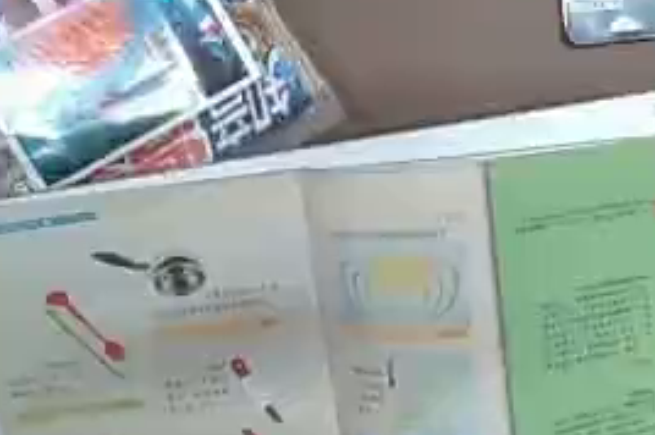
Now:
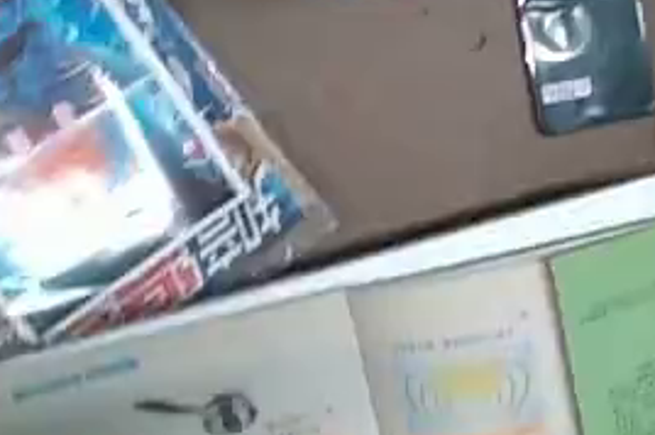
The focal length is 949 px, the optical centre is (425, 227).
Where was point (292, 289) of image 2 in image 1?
[252, 166]
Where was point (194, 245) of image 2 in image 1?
[206, 119]
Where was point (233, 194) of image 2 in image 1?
[246, 73]
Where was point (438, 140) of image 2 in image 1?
[457, 41]
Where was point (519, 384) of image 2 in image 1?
[448, 286]
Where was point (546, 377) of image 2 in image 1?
[476, 283]
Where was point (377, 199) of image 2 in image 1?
[389, 94]
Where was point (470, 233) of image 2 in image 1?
[434, 131]
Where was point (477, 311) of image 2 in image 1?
[412, 207]
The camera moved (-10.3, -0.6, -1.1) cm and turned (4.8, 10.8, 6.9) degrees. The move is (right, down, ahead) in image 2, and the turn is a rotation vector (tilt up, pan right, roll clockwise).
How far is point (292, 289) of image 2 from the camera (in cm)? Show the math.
In image 1: (252, 166)
Lens distortion: small
Corrected for the turn = (252, 166) rotated by (-4.8, -10.8, -6.9) degrees = (57, 278)
Disparity in x = 57 - 292 = -235 px
Pixels from centre = 57 - 425 = -368 px
Depth = (focal length * move right - pixels from centre * move ahead) / disparity = (949 * (-10.3) - (-368) * (-1.1)) / (-235) = (-9774.7 - 404.8) / (-235) = -10179.5 / (-235) = 43.3 cm
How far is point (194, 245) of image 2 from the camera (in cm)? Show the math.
In image 1: (206, 119)
Lens distortion: small
Corrected for the turn = (206, 119) rotated by (-4.8, -10.8, -6.9) degrees = (1, 234)
Disparity in x = 1 - 194 = -193 px
Pixels from centre = 1 - 425 = -424 px
Depth = (focal length * move right - pixels from centre * move ahead) / disparity = (949 * (-10.3) - (-424) * (-1.1)) / (-193) = (-9774.7 - 466.4) / (-193) = -10241.1 / (-193) = 53.1 cm
